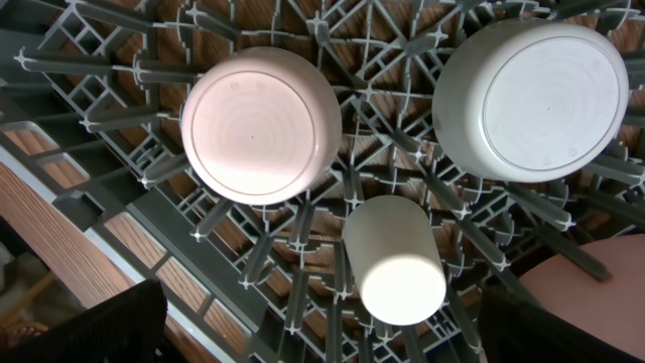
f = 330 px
To grasp the white cup at (393, 252), the jaws have to slide right.
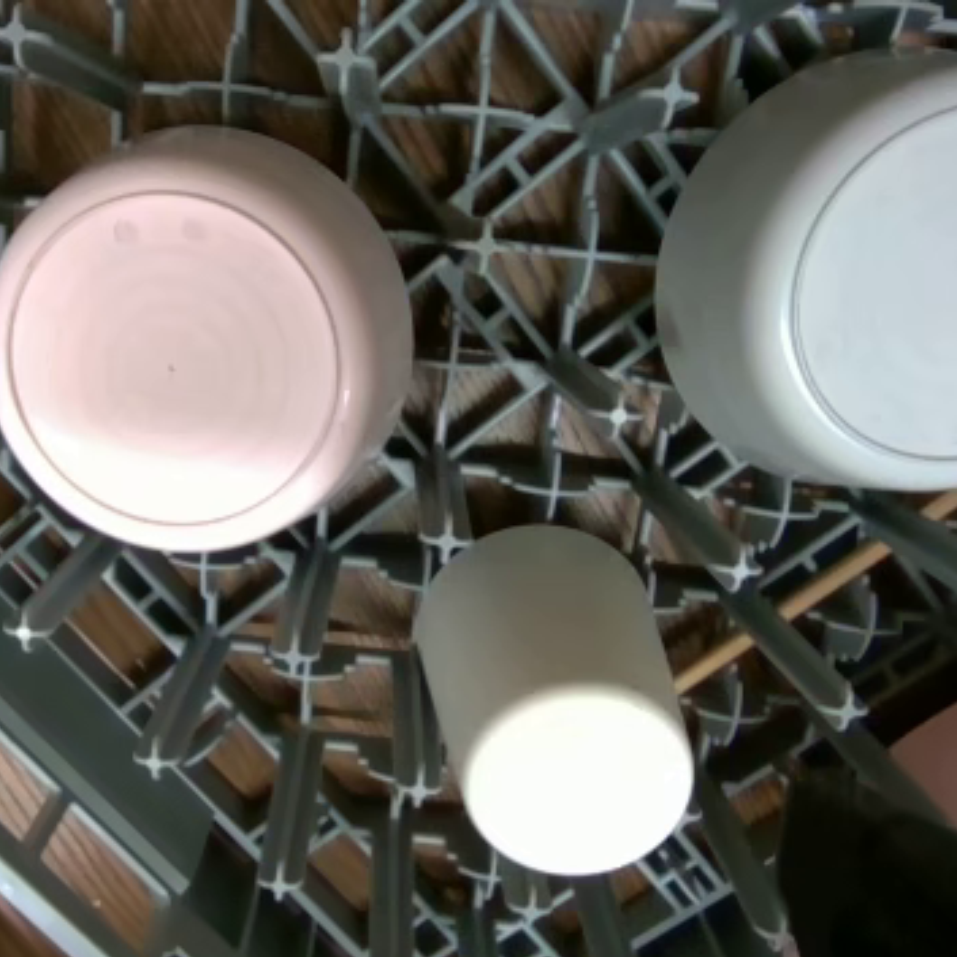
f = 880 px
To grasp the white cup at (543, 660), the jaws have to slide right.
